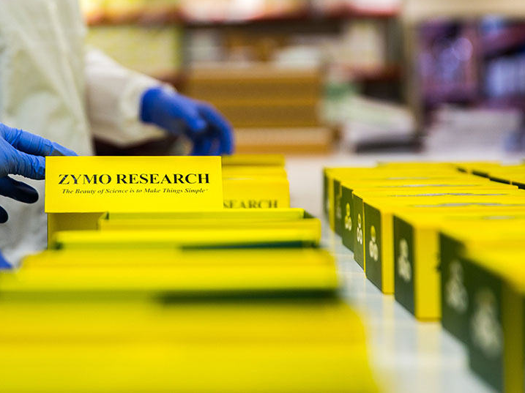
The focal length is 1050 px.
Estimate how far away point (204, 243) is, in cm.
84.8
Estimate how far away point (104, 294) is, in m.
0.74
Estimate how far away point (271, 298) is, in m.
0.74
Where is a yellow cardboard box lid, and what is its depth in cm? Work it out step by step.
Position in the image: (132, 183)
Edges: (47, 184), (221, 183)
Span in pixels = √((221 - 47)² + (184 - 183)²) = 174 px
Actual span ≈ 17.1 cm
Distance from the camera = focal length · actual span / span in pixels = 1050 · 17.1 / 174 = 103.2 cm
